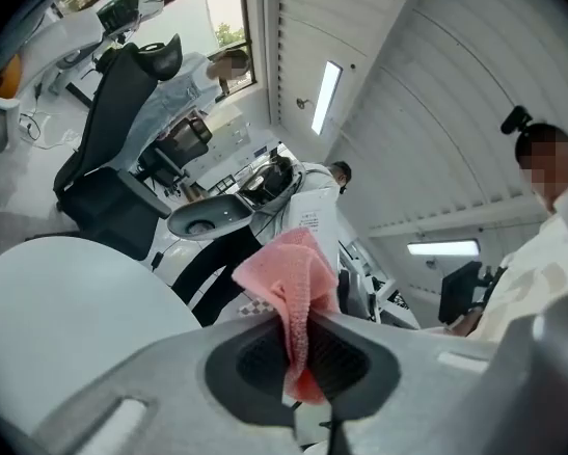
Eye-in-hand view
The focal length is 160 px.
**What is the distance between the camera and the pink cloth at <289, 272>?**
~9.5 centimetres

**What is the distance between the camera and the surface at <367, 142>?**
~198.4 centimetres

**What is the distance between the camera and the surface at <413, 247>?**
~207.1 centimetres

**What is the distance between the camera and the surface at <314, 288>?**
~10.0 centimetres

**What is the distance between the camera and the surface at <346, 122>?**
~192.4 centimetres

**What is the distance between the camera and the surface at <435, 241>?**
~163.8 centimetres

